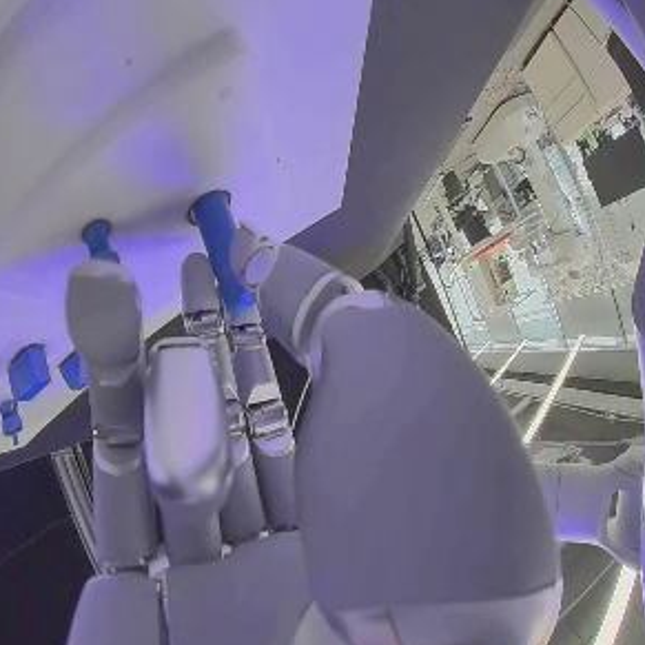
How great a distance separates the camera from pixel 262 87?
0.098m

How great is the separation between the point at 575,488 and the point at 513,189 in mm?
3242

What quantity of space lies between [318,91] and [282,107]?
1.7 centimetres

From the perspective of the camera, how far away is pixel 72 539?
0.590m

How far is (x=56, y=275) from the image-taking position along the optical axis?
0.096 m

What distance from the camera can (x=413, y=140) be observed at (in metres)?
0.208

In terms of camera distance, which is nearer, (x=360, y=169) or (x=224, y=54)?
(x=224, y=54)

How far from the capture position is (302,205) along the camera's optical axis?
0.201m

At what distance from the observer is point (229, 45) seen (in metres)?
0.075

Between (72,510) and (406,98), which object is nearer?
(406,98)

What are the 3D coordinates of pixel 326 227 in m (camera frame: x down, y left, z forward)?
(-0.069, -0.004, 0.268)

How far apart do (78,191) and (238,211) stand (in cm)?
8.8

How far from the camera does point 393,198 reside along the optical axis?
0.301 m

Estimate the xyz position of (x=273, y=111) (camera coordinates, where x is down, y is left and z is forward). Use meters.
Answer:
(-0.069, 0.020, 0.112)

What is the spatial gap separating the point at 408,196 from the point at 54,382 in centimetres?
36.4

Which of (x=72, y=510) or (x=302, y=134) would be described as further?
(x=72, y=510)

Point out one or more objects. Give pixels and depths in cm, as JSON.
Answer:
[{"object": "blue peg", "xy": [216, 240], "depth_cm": 12.1}]

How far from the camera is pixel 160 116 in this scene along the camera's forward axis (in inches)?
3.14
